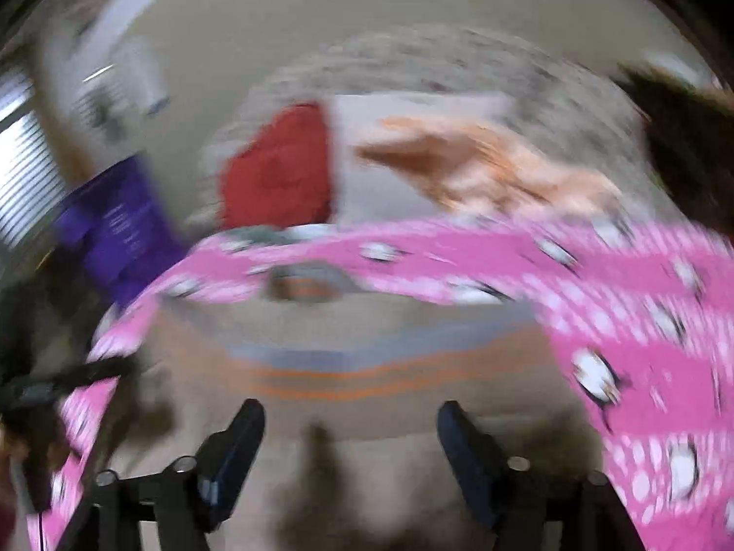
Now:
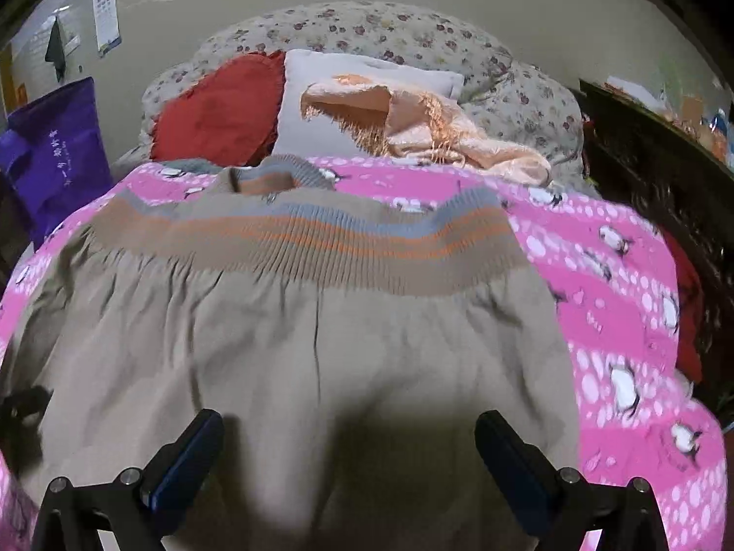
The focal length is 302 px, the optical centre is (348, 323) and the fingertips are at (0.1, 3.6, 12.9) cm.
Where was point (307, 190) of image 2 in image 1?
[340, 298]
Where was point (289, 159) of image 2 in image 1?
[323, 265]
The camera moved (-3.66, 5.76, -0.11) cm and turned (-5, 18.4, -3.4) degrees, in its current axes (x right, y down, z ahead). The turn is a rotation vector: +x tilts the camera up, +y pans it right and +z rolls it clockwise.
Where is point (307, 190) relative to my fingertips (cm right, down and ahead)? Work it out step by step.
Same point in image 1: (340, 298)
Lens distortion: too large to triangulate
Estimated depth ≈ 18.5 cm
Right of the camera ≈ -2.7 cm
Down from the camera ≈ -8.8 cm
Offset = (right, down, depth) − fingertips = (-2.7, -8.8, 18.5) − (0.1, 3.6, 12.9) = (-2.8, -12.4, 5.6) cm
Between the fingers? no
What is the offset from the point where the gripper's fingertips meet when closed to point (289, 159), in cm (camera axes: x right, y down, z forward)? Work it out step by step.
Same point in image 1: (323, 265)
Lens distortion: too large to triangulate
Estimated depth ≈ 19.2 cm
Right of the camera ≈ -4.3 cm
Down from the camera ≈ -11.9 cm
Offset = (right, down, depth) − fingertips = (-4.3, -11.9, 19.2) − (0.1, 3.6, 12.9) = (-4.4, -15.5, 6.3) cm
Between the fingers? no
